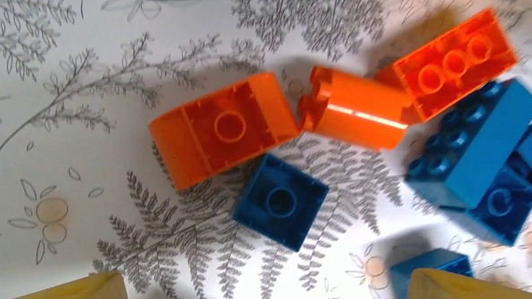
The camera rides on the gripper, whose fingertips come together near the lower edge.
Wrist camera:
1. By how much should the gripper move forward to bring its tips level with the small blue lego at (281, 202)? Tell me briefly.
Roughly 0.059 metres.
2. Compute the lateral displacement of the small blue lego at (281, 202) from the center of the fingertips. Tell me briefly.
Around 0.007 metres right.
